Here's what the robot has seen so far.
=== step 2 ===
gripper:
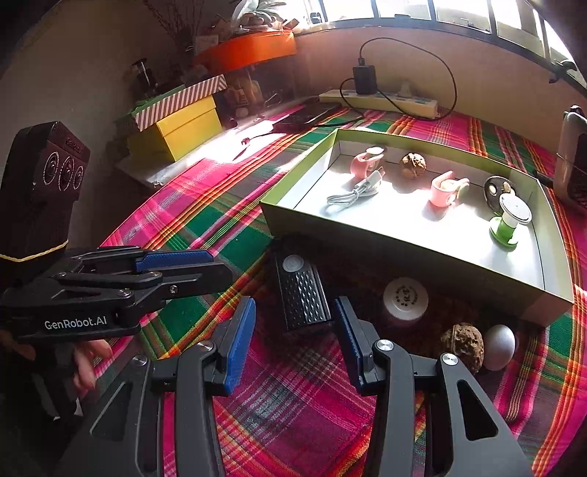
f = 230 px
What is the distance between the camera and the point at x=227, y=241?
approx. 19.7 centimetres
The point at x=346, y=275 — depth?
approx. 14.8 centimetres
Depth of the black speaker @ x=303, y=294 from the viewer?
approx. 12.1 centimetres
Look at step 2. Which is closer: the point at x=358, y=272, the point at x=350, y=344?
the point at x=350, y=344
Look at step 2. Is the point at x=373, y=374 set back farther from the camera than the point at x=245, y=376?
no
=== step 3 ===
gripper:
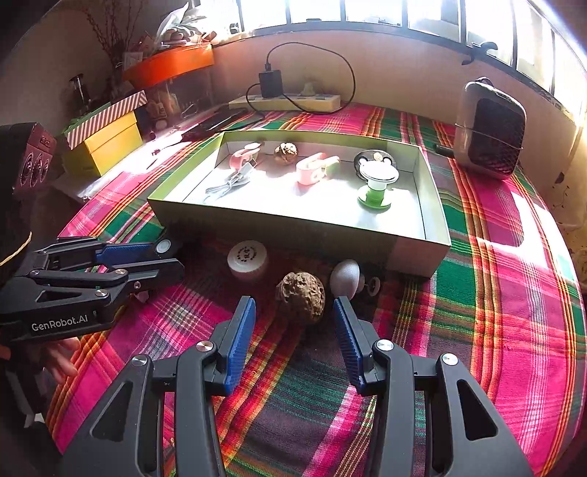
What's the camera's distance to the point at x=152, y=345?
approx. 12.3 centimetres
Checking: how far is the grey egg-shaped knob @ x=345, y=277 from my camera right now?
approx. 12.1 centimetres
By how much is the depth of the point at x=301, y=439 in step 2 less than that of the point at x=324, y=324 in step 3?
4.3 centimetres
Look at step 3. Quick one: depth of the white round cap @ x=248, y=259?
approx. 14.3 centimetres
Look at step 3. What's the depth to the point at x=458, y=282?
approx. 13.4 centimetres
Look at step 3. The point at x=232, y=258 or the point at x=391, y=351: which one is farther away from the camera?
the point at x=232, y=258
